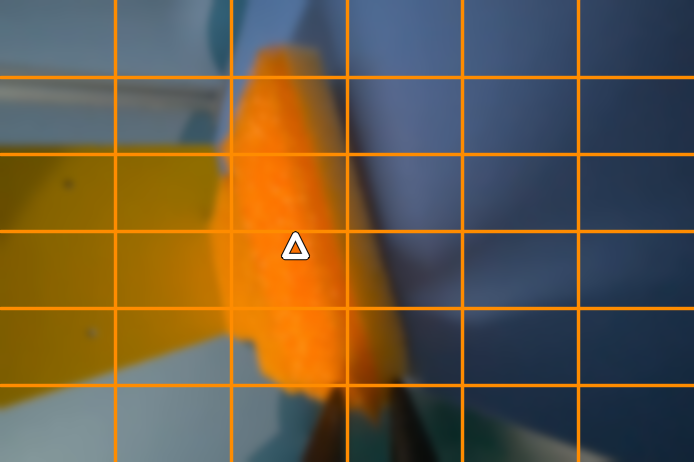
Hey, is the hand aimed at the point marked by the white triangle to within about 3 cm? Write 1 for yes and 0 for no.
0
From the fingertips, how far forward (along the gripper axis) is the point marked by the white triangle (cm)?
about 3.0 cm
